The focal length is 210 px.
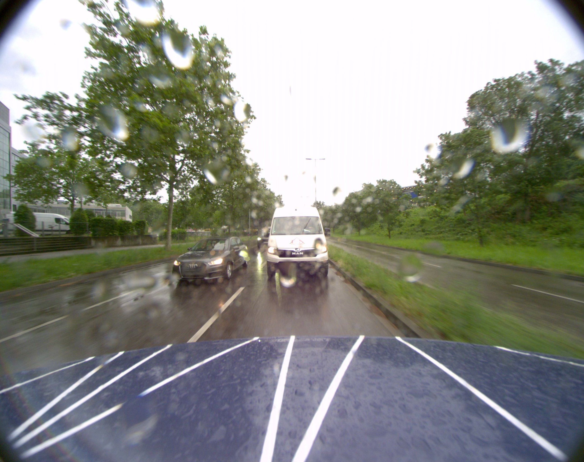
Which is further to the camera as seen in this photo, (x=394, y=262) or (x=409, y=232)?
(x=409, y=232)

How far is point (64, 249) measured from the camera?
1647 centimetres

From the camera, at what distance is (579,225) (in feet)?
45.2

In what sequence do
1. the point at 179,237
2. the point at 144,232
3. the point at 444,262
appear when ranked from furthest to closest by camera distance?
the point at 179,237
the point at 144,232
the point at 444,262

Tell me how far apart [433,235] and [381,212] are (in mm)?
7844

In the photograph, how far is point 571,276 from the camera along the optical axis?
286 inches

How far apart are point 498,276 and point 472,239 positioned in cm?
1173

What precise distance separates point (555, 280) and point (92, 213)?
3443cm

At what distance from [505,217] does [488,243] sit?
7762 mm

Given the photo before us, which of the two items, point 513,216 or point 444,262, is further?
point 513,216

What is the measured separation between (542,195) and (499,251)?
11436 millimetres

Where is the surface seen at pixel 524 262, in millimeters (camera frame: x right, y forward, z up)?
(10440, 9242, -1298)

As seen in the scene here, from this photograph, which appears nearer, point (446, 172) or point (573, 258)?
point (573, 258)

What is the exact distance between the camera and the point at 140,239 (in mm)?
24106

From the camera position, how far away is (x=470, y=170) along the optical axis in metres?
13.8

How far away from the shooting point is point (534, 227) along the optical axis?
16.6m

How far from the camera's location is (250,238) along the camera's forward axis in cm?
3849

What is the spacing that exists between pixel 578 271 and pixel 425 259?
7841mm

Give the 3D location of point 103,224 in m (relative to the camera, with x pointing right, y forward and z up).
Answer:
(-18.17, 19.66, 0.83)

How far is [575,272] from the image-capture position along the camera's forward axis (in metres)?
7.58

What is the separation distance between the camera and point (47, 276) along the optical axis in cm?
716

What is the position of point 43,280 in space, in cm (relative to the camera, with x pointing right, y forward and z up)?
(-830, 681, -157)

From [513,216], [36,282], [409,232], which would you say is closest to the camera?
[36,282]
